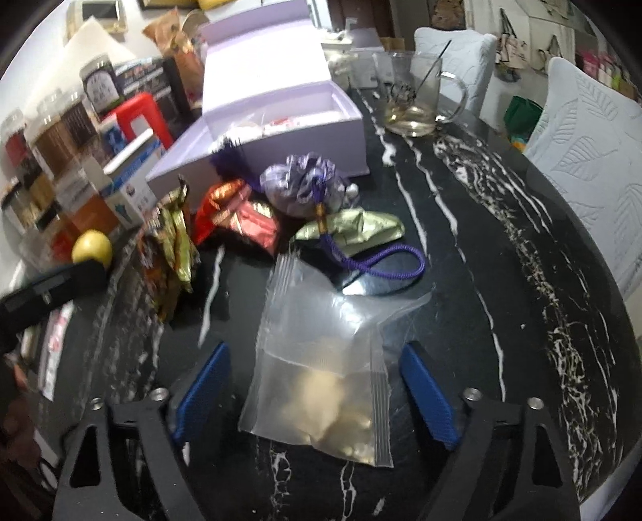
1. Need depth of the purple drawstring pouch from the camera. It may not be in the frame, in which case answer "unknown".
13.5 cm
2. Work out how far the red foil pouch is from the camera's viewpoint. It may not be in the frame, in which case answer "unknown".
17.4 cm
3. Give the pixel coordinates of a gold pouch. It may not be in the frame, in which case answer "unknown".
(361, 228)
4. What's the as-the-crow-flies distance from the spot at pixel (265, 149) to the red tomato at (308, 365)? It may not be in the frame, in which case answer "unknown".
unknown
